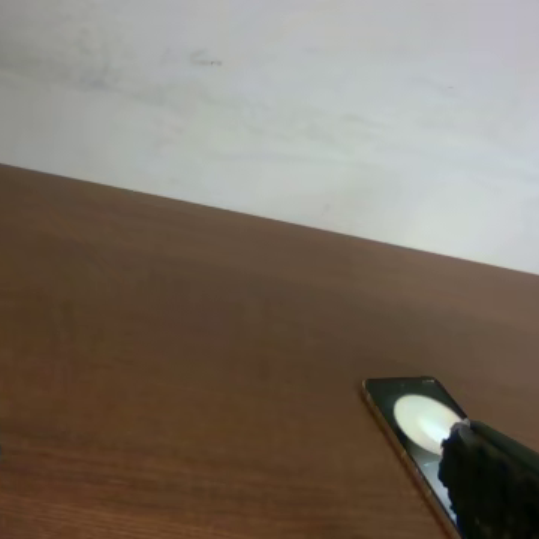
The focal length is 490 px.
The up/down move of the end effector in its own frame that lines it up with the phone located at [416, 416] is 18.0 cm down.
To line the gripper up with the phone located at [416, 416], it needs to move 13.7 cm right.
